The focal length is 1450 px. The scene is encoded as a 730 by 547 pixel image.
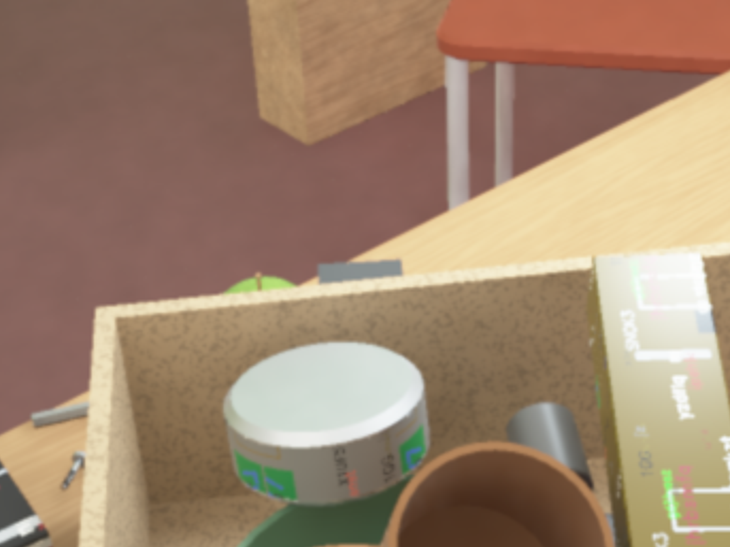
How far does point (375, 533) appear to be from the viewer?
61.3 cm

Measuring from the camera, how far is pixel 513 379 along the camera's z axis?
0.701 m

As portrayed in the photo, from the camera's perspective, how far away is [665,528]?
1.746 feet

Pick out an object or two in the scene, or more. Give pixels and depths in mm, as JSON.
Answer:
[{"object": "can", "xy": [326, 424], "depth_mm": 582}, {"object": "box", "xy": [682, 524], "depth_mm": 533}]

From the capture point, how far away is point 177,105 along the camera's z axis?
8.923ft
